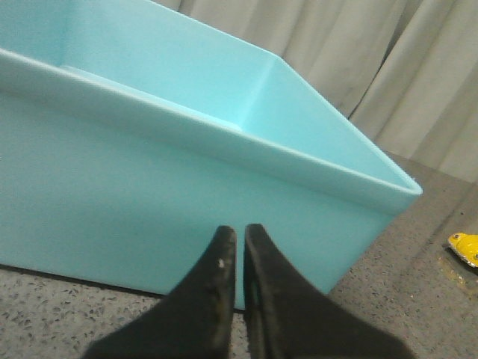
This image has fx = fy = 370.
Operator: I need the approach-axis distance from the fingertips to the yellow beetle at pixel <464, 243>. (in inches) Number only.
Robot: 9.6
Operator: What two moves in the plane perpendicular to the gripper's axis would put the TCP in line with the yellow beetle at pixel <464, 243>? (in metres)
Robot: 0.245 right, 0.148 down
